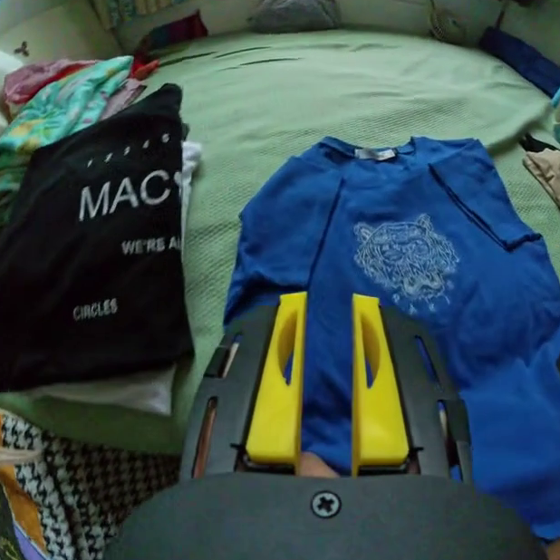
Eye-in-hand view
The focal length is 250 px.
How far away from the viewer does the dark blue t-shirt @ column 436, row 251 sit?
about 12.1 inches
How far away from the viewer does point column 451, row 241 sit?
about 12.3 inches
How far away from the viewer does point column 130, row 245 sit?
about 10.9 inches
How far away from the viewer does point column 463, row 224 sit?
about 12.8 inches
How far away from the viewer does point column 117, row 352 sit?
about 10.1 inches
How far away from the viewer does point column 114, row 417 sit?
about 11.4 inches
